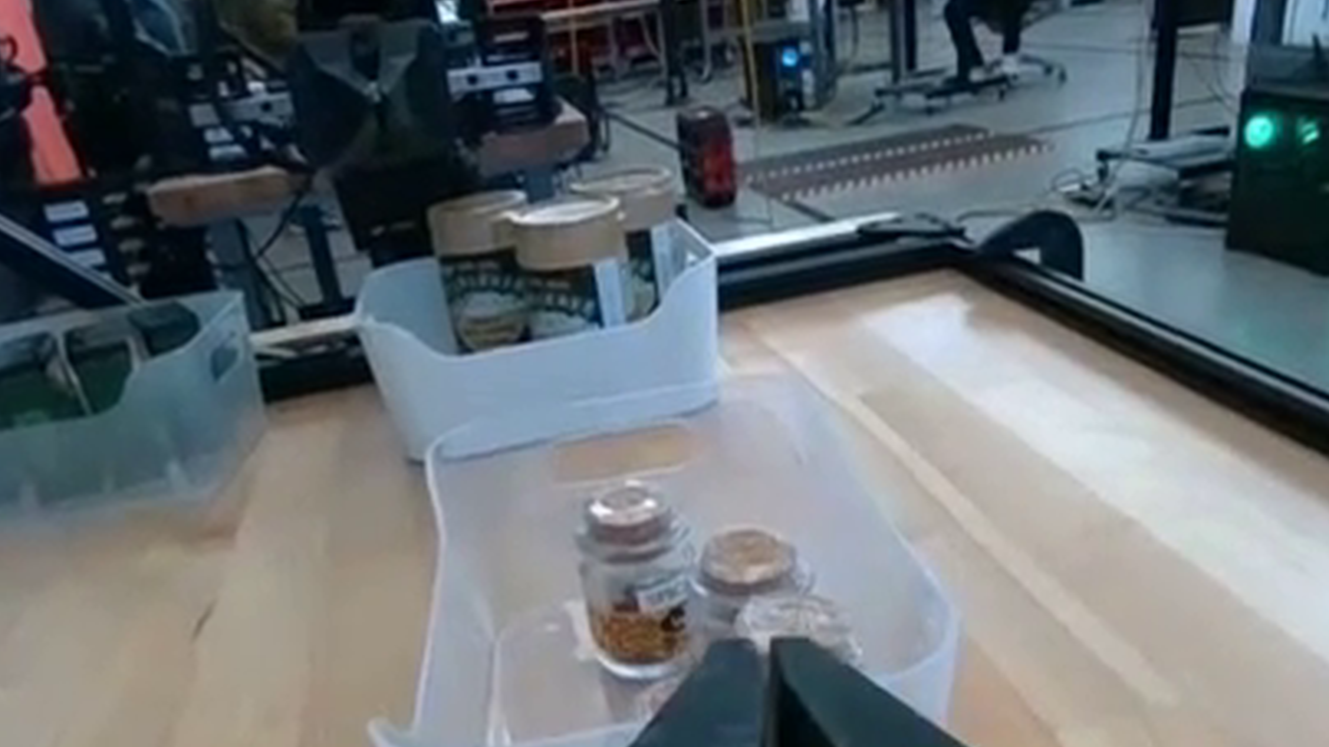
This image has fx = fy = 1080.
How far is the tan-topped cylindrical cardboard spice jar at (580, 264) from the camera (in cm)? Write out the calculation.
True span: about 5.7 cm
Opposite edges: (523, 275), (624, 257)
Apparent span = sqrt((624 - 523)^2 + (275 - 257)^2) = 103 px
Depth = focal length * true span / apparent span = 1080 * 5.7 / 103 = 59.8 cm
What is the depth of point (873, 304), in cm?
71.4
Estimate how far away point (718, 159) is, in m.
4.172
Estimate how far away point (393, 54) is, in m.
0.504
